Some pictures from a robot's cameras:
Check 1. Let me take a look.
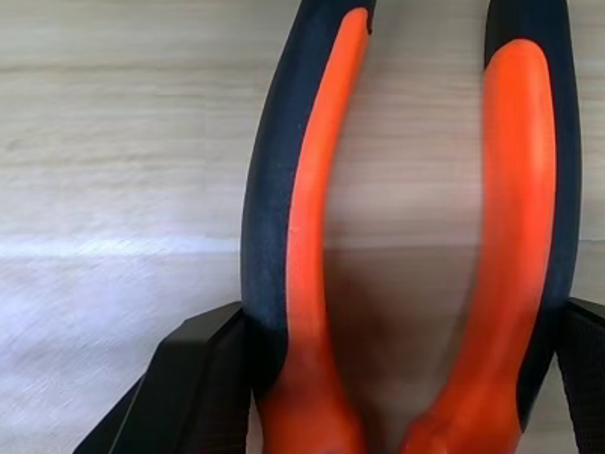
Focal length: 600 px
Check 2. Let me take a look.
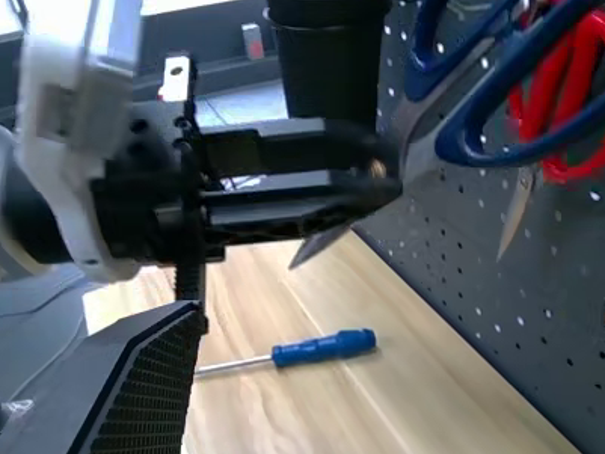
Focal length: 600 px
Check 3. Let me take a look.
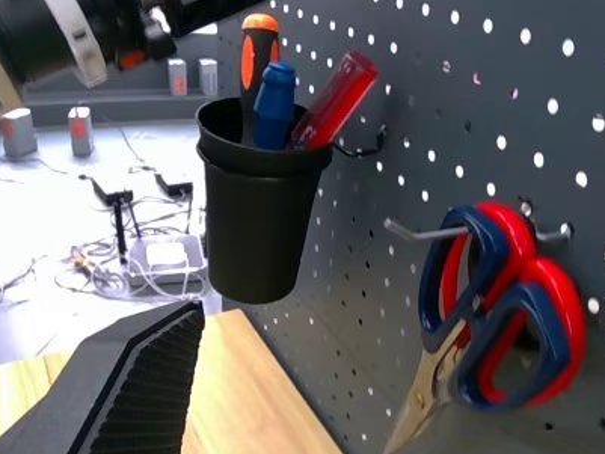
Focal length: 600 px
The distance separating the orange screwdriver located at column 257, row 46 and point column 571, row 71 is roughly 0.19 metres.
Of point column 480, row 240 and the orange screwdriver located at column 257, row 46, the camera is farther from the orange screwdriver located at column 257, row 46.
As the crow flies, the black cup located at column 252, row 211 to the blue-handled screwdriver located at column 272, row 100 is 0.06 metres.
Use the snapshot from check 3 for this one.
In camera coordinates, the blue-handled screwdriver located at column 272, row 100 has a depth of 0.34 metres.
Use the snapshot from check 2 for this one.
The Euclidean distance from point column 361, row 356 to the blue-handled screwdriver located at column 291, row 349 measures 0.06 metres.
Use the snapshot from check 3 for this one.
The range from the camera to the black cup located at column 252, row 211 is 0.35 metres.
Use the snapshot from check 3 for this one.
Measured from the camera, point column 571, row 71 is 0.23 metres away.
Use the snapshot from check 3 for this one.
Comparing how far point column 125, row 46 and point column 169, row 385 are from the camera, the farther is point column 125, row 46.
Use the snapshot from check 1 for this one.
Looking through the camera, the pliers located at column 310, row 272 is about 0.09 metres away.
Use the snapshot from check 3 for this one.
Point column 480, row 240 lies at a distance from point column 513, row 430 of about 0.12 metres.
